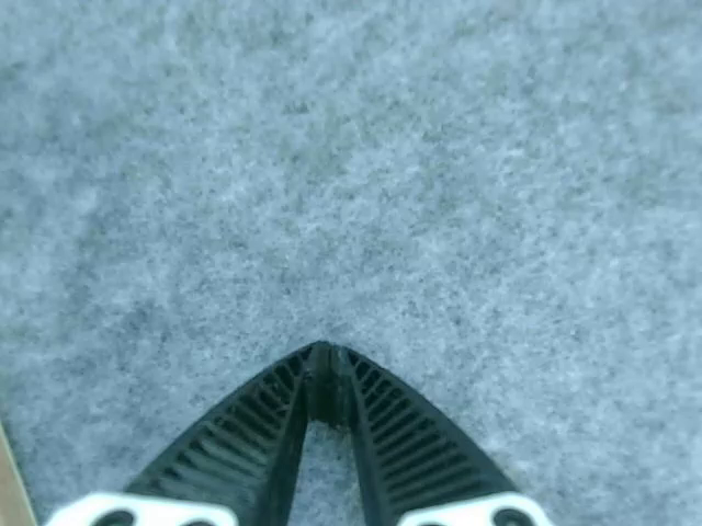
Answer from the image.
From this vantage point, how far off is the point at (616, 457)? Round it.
Maybe 0.11m.
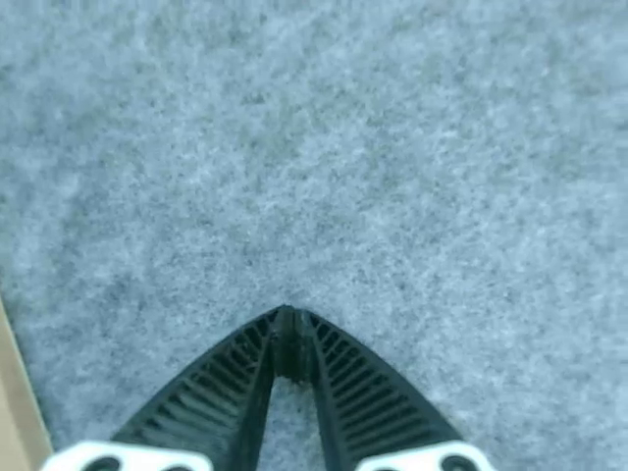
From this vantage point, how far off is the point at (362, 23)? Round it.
Maybe 0.11m.
